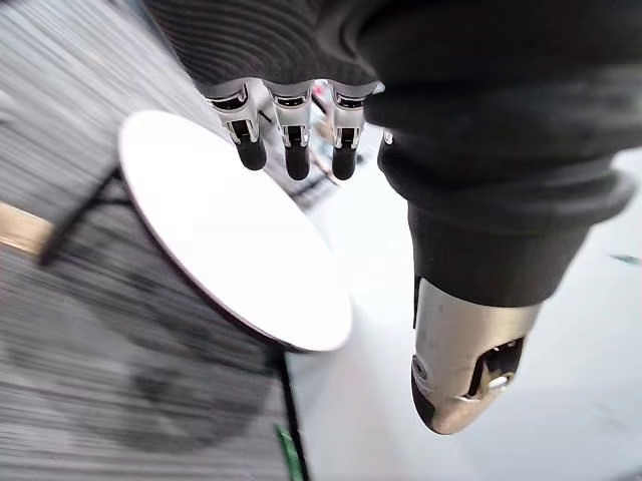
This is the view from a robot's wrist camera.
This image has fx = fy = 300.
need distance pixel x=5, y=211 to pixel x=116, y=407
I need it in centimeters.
around 49.8 cm
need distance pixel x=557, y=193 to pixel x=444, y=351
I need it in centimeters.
around 5.2 cm
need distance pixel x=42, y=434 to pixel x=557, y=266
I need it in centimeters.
around 80.7 cm
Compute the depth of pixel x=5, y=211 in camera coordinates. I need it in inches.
around 26.3 in
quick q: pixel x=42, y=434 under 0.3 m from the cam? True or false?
false
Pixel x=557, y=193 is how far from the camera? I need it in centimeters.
around 5.7 cm
